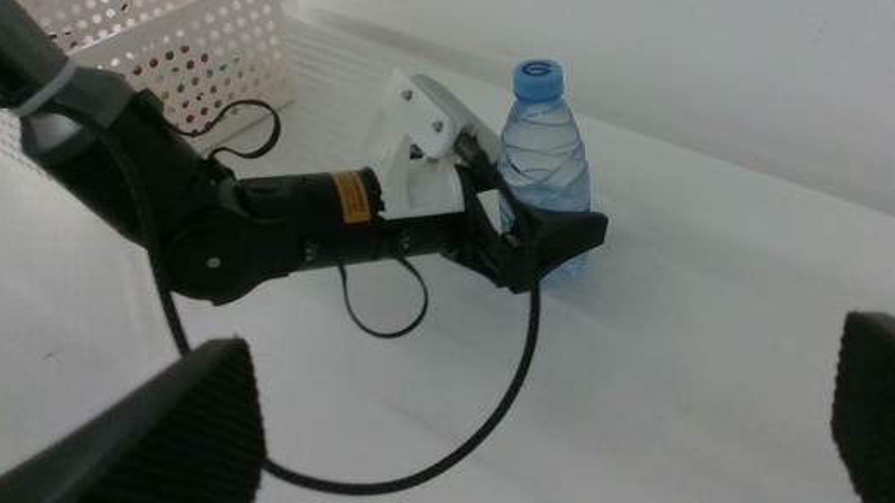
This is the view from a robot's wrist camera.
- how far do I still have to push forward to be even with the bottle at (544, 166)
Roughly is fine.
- approx. 40 centimetres
